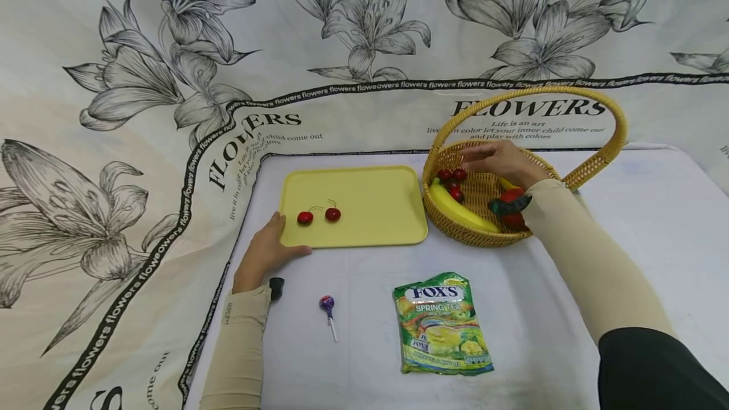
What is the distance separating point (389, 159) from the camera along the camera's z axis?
26.82 inches

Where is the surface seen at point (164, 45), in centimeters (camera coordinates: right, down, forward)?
(-25.8, -24.1, 37.5)

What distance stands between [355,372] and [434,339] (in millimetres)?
133

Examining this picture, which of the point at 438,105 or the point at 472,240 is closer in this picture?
the point at 472,240

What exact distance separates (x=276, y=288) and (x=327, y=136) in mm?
381

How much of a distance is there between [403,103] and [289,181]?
0.311 m

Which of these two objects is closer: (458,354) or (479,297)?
(458,354)

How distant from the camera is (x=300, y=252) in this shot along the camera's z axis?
0.514m

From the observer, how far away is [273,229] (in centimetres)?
51.2

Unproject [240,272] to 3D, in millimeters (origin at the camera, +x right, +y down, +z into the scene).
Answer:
(-183, 122, 446)

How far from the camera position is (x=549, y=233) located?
37.8 cm

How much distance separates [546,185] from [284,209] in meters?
0.477

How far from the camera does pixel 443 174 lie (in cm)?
59.4

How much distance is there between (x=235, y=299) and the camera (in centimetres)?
41.0

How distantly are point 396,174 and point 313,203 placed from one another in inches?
7.93

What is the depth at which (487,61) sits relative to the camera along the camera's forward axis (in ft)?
1.582

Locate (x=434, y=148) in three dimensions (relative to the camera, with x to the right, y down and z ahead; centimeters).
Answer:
(13.3, -10.2, 44.9)

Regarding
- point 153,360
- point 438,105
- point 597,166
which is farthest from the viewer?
point 438,105

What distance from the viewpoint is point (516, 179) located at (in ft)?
1.476

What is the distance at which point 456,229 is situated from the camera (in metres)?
0.491

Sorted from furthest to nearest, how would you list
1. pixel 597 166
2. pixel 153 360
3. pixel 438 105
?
pixel 438 105, pixel 597 166, pixel 153 360

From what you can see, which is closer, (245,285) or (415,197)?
(245,285)

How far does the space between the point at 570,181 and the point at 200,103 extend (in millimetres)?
622
